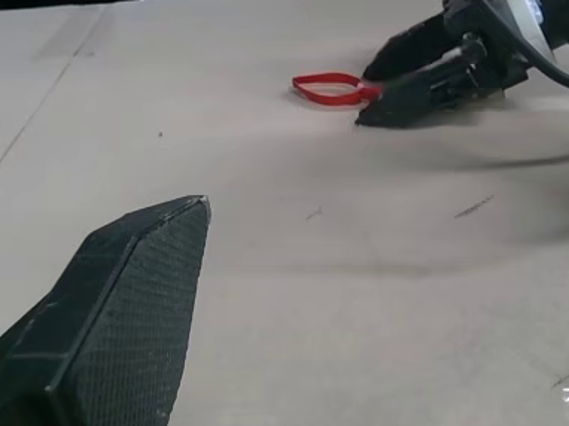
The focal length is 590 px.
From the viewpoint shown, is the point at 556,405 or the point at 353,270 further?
the point at 353,270

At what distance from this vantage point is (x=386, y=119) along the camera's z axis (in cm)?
34.8

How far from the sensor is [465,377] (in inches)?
8.74

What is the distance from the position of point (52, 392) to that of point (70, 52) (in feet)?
1.55

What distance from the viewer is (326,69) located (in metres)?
0.41

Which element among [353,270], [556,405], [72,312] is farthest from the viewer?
[353,270]

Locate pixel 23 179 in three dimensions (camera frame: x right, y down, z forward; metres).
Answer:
(-0.150, -0.020, 0.358)

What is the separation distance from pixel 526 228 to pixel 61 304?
248 millimetres

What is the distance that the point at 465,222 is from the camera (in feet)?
0.92

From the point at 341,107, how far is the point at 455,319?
176 mm

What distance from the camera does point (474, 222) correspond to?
0.920 ft

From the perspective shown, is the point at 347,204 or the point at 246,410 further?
the point at 347,204

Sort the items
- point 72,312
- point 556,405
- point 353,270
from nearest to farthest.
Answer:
point 72,312
point 556,405
point 353,270

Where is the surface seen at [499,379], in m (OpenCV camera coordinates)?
(0.082, 0.064, 0.219)

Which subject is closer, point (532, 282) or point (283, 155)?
point (532, 282)

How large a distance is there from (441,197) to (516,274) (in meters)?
0.06

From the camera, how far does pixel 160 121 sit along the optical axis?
387 millimetres

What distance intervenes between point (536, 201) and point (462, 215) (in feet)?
0.13

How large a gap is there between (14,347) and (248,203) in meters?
0.25

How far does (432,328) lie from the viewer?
24.1cm

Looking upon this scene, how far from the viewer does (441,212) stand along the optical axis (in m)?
0.29

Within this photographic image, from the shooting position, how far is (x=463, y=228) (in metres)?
0.28

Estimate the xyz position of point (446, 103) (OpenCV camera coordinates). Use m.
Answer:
(0.096, -0.066, 0.340)
